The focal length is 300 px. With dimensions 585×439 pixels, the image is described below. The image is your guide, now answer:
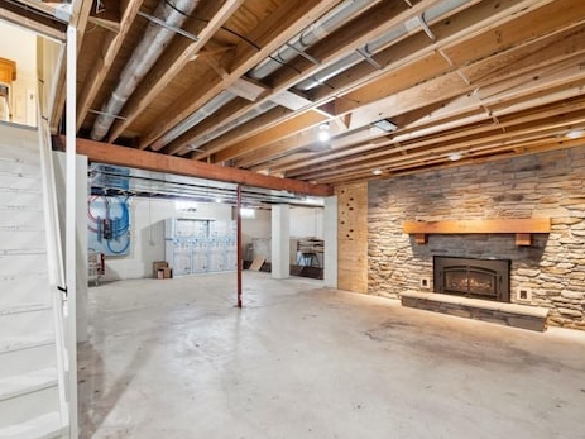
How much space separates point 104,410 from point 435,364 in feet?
8.99

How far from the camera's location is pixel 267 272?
371 inches

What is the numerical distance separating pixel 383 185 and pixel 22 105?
7.06 m

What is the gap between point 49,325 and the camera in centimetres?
164

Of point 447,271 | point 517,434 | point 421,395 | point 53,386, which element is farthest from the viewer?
point 447,271

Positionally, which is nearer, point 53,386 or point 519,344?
point 53,386

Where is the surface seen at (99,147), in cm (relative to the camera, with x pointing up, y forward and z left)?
(87, 355, 238)

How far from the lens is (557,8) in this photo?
6.23ft

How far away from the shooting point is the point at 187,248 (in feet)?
28.1

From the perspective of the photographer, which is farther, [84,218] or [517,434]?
[84,218]

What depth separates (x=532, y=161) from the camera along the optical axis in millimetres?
4489

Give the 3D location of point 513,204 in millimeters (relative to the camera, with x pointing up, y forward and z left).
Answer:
(188, 4595, -3100)

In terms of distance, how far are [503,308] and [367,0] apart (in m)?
4.31

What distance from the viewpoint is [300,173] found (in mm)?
5782

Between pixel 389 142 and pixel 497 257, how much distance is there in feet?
8.32

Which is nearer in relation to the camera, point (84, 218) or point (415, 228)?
point (84, 218)

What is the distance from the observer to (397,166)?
17.0ft

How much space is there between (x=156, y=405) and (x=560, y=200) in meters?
5.20

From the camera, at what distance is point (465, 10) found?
6.11 feet

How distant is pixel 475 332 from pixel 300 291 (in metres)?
3.23

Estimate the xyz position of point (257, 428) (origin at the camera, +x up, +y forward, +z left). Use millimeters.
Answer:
(-1288, 1770, 226)

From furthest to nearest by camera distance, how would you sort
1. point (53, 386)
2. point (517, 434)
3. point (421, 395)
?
point (421, 395)
point (517, 434)
point (53, 386)

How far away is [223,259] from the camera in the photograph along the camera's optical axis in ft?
30.8
